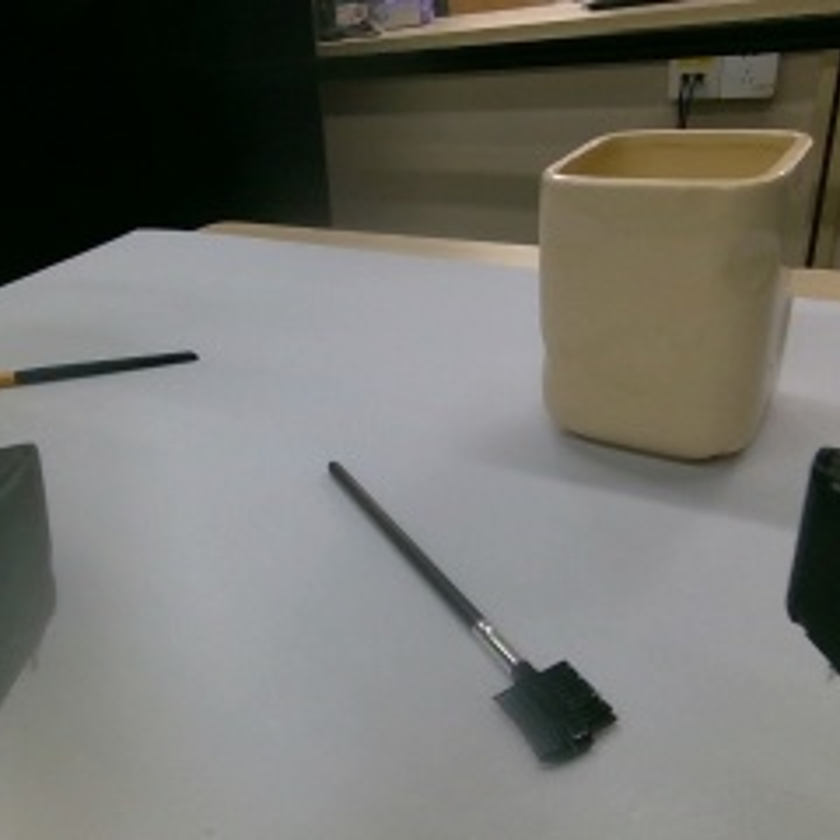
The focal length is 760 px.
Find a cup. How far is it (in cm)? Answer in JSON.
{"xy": [666, 292], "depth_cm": 26.0}
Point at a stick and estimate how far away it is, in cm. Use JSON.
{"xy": [68, 372], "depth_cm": 44.8}
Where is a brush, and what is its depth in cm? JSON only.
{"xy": [467, 607], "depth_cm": 24.1}
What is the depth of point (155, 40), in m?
1.14
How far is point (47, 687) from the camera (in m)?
0.24
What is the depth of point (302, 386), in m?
0.40
